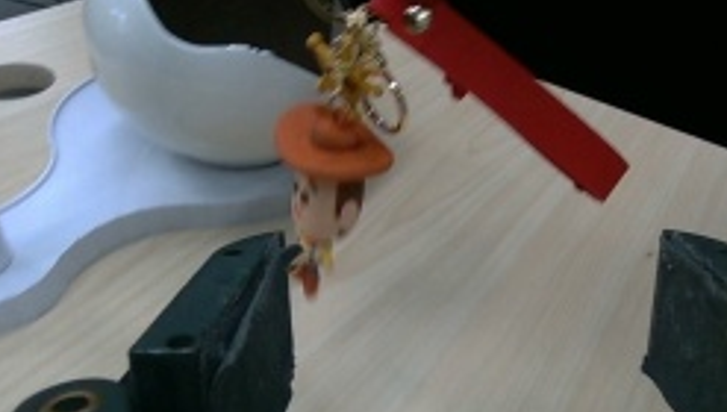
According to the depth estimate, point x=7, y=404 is 0.237 m from the camera.
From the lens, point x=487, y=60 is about 0.186 m away.
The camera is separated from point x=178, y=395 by 0.066 m.
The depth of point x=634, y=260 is 0.319 m.
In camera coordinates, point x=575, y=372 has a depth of 0.261 m.
